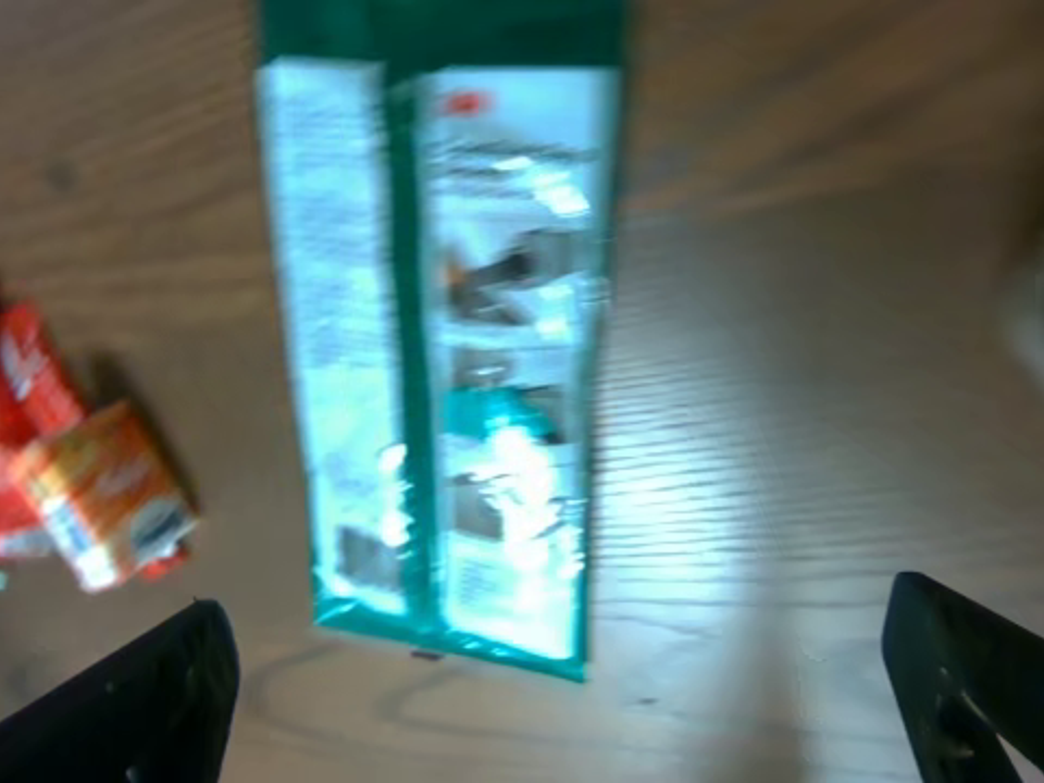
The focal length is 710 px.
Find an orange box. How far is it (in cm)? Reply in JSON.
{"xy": [96, 479], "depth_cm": 32.4}
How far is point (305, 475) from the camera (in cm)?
33.7
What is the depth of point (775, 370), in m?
0.254
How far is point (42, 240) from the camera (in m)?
0.327
